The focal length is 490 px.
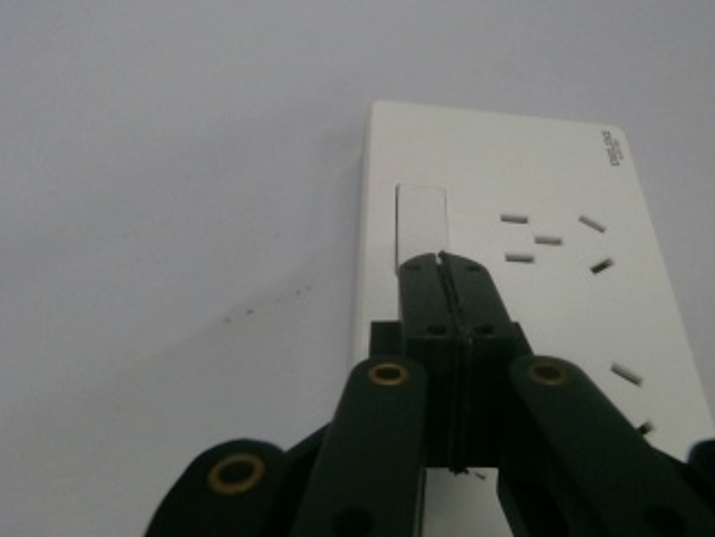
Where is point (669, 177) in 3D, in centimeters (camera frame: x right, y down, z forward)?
(12.0, -3.5, 17.9)

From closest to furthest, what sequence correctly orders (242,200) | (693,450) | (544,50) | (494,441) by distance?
(693,450)
(494,441)
(242,200)
(544,50)

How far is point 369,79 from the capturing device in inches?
7.54

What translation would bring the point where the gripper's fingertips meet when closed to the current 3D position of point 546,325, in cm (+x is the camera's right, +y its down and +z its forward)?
(3.0, 0.7, 0.5)

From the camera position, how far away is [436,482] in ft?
0.280

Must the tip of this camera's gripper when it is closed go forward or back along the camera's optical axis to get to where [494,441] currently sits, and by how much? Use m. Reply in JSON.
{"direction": "back", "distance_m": 0.033}

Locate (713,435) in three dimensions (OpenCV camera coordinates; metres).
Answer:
(0.083, 0.039, 0.107)

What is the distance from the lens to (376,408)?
65mm

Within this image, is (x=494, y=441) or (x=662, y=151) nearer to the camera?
(x=494, y=441)

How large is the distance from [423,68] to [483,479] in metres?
0.164

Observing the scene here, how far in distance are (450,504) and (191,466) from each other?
0.047m

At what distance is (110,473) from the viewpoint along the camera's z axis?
0.118 meters

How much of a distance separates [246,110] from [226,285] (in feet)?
0.233

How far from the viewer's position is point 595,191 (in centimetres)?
14.0

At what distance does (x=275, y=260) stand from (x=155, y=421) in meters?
0.054

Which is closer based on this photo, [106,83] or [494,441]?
[494,441]

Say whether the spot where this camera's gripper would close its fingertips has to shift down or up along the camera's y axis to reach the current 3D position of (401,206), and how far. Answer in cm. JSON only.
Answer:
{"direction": "up", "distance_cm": 2.4}

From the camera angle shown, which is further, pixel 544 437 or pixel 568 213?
pixel 568 213

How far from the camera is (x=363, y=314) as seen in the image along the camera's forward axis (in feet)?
0.313

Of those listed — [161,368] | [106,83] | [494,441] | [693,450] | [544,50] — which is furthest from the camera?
[544,50]

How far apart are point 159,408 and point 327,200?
7.9 centimetres

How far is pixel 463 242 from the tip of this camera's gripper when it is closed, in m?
0.024

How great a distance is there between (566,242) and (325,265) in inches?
2.77

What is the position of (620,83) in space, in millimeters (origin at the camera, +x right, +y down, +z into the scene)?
(115, -81, 204)

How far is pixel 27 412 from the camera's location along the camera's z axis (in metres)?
0.124

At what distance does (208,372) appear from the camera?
0.430ft

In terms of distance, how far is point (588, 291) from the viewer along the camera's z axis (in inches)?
4.86
